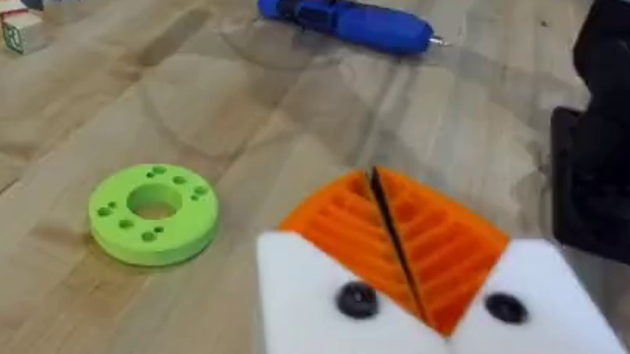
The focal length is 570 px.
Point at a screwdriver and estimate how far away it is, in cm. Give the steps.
Location: (385, 30)
Endpoints: (347, 39), (357, 3)
Span in the image = √((357 − 347)² + (39 − 3)²) = 37 px
True span ≈ 4.2 cm
Distance from the camera = focal length × true span ÷ span in the image = 570 × 4.2 ÷ 37 = 64.7 cm
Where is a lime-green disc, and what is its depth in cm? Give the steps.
Location: (153, 203)
Endpoints: (89, 215), (217, 215)
Span in the image = 217 − 89 = 128 px
True span ≈ 8.5 cm
Distance from the camera = focal length × true span ÷ span in the image = 570 × 8.5 ÷ 128 = 37.9 cm
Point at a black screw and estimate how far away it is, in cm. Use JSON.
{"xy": [361, 298], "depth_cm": 11.3}
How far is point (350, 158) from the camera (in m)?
0.48
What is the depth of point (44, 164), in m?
0.45
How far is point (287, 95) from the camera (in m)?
0.56
